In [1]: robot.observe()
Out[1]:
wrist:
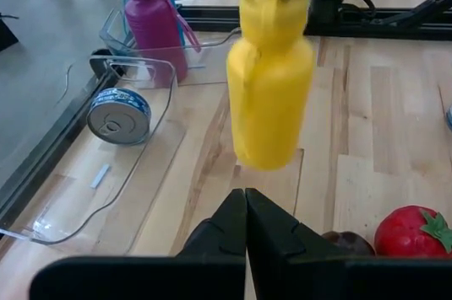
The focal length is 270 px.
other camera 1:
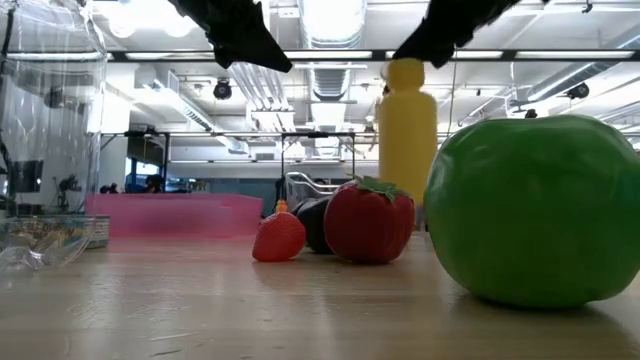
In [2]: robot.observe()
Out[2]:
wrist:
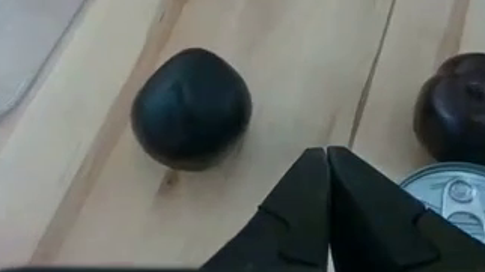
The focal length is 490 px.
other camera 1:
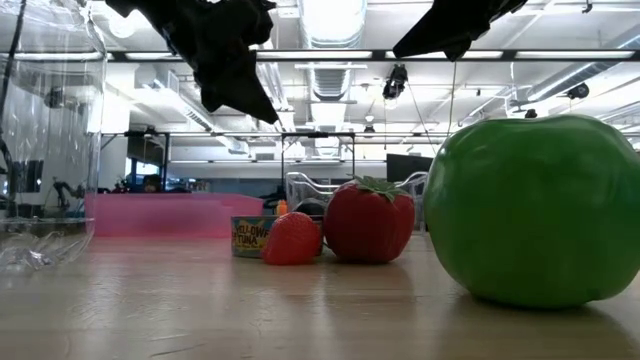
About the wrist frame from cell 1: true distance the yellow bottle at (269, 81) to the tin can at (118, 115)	25.2 cm
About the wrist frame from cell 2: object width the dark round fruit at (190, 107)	5.4 cm
